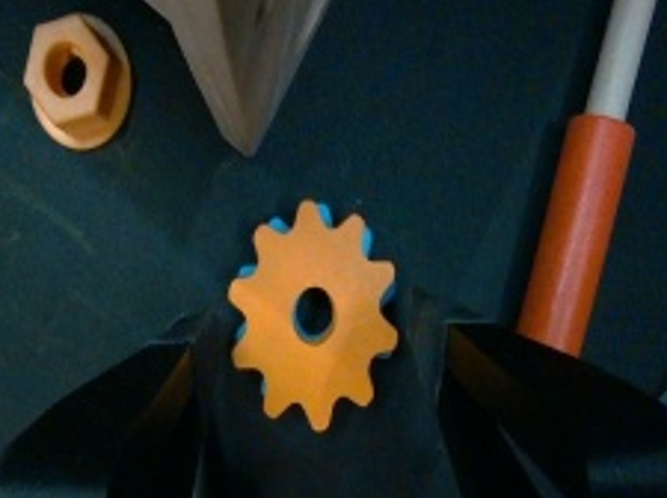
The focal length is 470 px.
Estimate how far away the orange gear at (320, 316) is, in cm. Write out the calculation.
Real size ≈ 4.1 cm
Edges: (248, 320), (381, 314)
Size in the image = sqrt((381 - 248)^2 + (320 - 314)^2) = 133 px
Distance = focal length * real size / size in the image = 470 * 4.1 / 133 = 14.5 cm
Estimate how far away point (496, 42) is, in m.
0.16
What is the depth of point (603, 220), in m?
0.15
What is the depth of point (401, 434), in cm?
16.1
